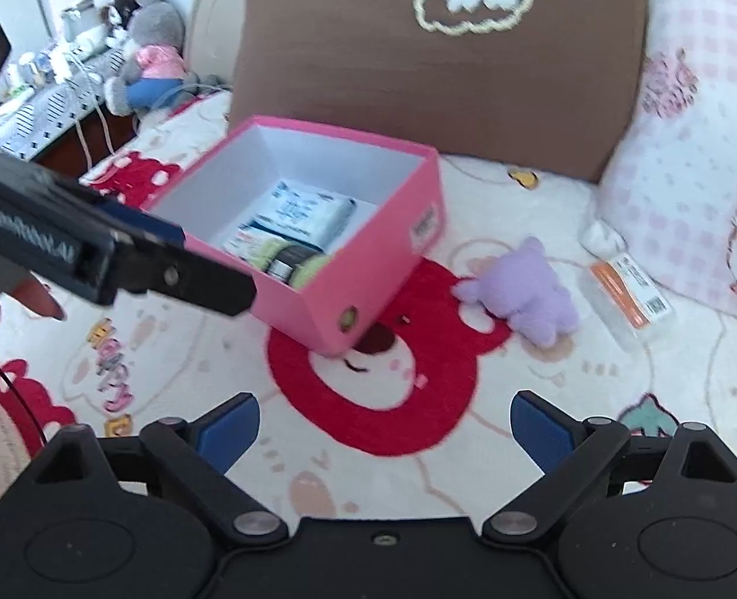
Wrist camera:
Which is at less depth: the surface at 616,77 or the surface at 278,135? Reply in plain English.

Should be the surface at 616,77.

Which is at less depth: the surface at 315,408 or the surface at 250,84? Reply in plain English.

Should be the surface at 315,408.

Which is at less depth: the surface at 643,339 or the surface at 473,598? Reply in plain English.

Should be the surface at 473,598.

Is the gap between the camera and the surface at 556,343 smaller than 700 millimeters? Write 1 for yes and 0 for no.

1

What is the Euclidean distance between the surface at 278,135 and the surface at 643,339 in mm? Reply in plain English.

I get 421 millimeters.

